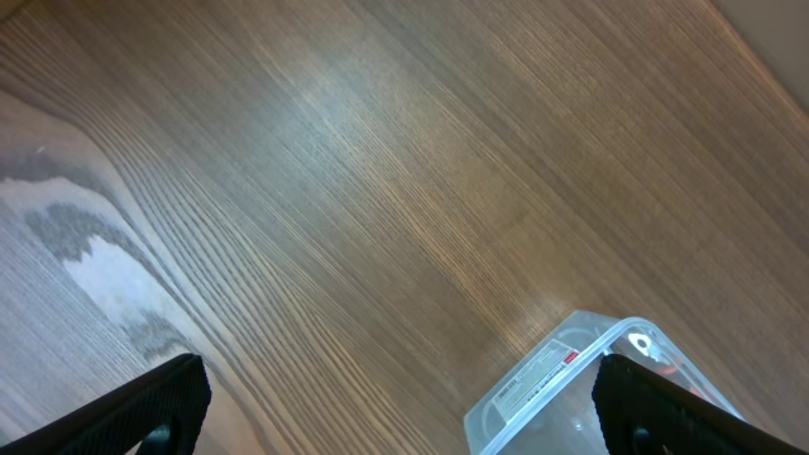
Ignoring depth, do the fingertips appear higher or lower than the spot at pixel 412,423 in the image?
higher
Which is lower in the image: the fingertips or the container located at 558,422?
the container located at 558,422
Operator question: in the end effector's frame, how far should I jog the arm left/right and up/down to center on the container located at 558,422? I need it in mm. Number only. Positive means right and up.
150, -275
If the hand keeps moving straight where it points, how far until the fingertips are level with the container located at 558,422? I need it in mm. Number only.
206
